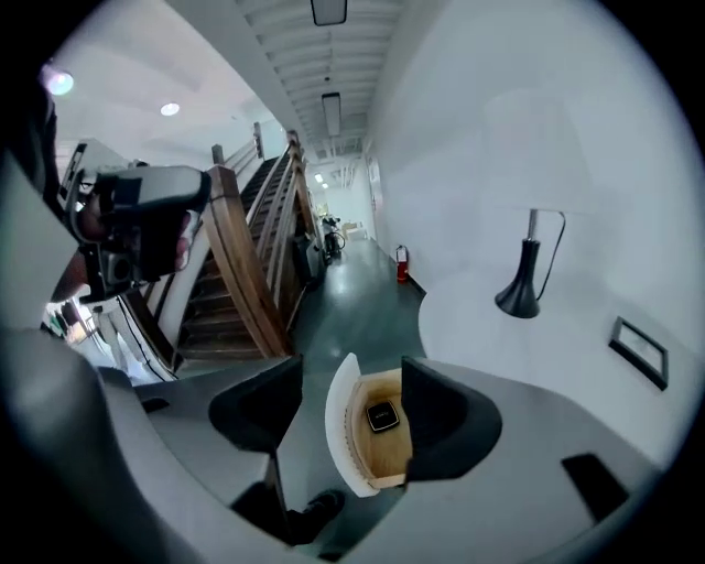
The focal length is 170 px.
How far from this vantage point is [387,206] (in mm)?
2449

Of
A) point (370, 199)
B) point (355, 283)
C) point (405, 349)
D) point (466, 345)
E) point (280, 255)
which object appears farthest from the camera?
point (370, 199)

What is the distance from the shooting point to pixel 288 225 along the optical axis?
1.900m

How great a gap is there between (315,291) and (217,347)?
4.359 ft

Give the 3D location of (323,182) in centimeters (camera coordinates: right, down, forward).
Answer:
(-75.8, -270.3, 426.0)

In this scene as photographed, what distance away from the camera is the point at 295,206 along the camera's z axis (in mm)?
2322

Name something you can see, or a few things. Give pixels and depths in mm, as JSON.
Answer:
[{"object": "makeup", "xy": [382, 418], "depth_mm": 313}, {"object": "drawer", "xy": [336, 429], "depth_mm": 197}, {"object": "white table", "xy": [485, 325], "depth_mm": 242}, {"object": "wooden staircase", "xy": [245, 270], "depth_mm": 731}]

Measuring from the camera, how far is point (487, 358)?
0.186 metres

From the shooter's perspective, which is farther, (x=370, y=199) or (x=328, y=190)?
(x=328, y=190)

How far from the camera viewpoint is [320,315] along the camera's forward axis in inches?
66.37

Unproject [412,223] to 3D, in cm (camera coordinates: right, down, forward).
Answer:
(64.8, -57.6, 162.1)

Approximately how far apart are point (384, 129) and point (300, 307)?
8.077 ft

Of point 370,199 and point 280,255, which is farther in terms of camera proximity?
point 370,199

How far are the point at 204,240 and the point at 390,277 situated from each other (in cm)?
262.8

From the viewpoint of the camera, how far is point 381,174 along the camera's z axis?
2359 mm

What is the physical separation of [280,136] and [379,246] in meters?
4.023

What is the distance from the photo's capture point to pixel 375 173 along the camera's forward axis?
106.72 inches

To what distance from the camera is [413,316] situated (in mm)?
1432
